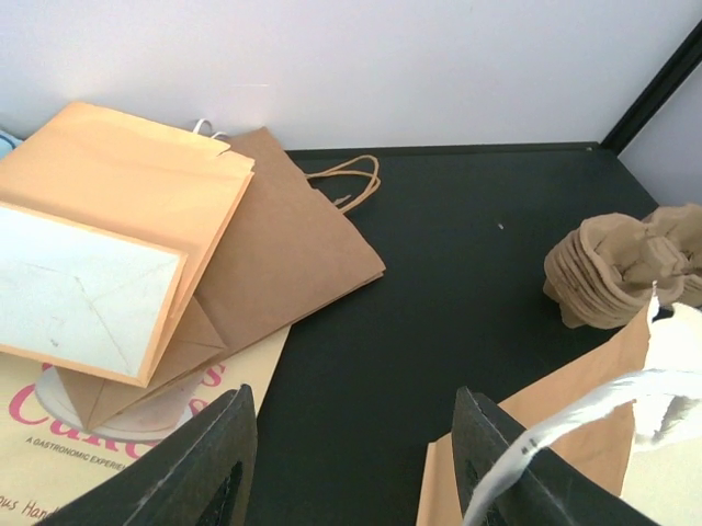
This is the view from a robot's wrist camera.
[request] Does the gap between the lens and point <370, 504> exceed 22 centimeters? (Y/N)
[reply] Y
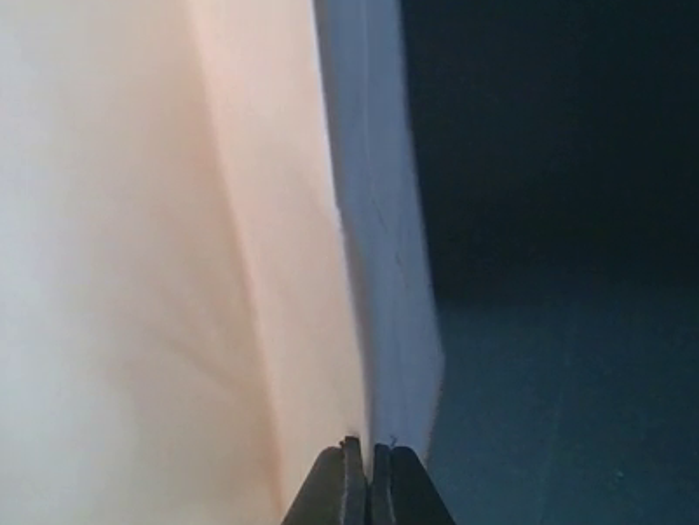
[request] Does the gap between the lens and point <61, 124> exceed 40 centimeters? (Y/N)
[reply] N
